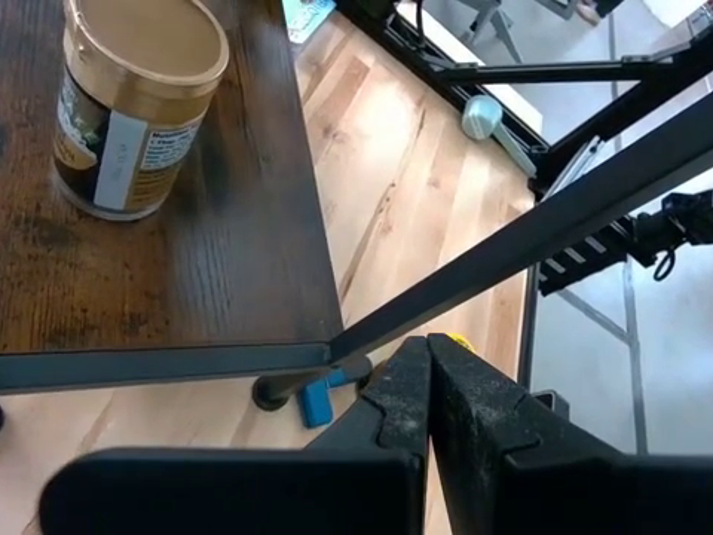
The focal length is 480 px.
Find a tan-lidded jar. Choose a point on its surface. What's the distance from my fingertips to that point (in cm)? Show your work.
Where the fingertips would meet: at (421, 355), depth ≈ 11.0 cm
Tan-lidded jar: at (138, 104), depth ≈ 19.1 cm
Forward = object depth − fingertip depth = 19.1 − 11.0 = 8.1 cm
Right of the fingertips ≈ -10.5 cm
Down from the fingertips ≈ -8.6 cm
Straight-line distance = √(forward² + right² + down²) = √(8.1² + (-10.5)² + (-8.6)²) = 15.8 cm
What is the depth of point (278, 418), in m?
0.382
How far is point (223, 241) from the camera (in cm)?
29.2
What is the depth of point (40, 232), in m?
0.239
